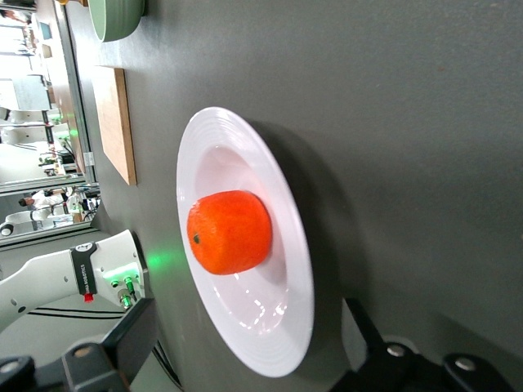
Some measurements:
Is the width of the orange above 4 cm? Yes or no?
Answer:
Yes.
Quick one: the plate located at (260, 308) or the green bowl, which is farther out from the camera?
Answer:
The green bowl.
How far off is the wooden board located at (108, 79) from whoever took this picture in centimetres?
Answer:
65.8 cm.
